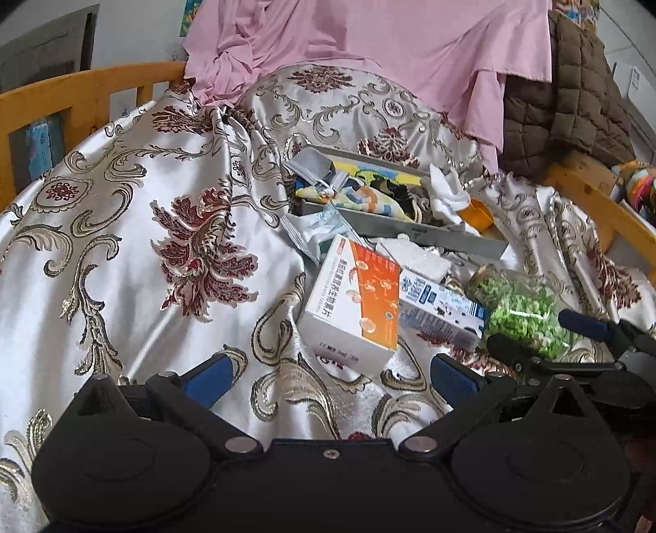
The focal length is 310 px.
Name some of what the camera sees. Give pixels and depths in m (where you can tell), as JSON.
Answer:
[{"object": "orange cup", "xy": [478, 217], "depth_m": 0.493}, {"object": "grey pouch", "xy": [312, 166], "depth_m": 0.409}, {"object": "small milk carton", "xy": [441, 312], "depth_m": 0.310}, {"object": "shallow metal tray", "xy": [427, 236], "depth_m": 0.433}, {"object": "wooden bed rail", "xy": [82, 94]}]

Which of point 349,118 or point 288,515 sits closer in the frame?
point 288,515

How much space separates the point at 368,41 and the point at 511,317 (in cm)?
101.4

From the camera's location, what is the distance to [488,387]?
85mm

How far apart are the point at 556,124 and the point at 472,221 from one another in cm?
52.8

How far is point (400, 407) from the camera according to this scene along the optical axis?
0.204 meters

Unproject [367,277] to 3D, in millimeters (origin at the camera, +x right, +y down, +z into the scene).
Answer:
(32, -5, 279)

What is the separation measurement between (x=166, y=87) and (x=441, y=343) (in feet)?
2.896

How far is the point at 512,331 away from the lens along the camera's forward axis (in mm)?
292

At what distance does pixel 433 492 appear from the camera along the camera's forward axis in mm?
45

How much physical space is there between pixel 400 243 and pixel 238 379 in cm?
28.3

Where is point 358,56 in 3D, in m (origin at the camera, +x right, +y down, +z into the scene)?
(0.078, -0.690, 0.745)

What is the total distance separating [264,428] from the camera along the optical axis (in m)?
0.167

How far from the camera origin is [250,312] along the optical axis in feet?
0.818

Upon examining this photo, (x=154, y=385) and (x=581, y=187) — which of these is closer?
(x=154, y=385)

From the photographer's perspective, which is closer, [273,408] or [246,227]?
[273,408]

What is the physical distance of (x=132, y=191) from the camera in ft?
0.751

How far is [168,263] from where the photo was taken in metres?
0.219
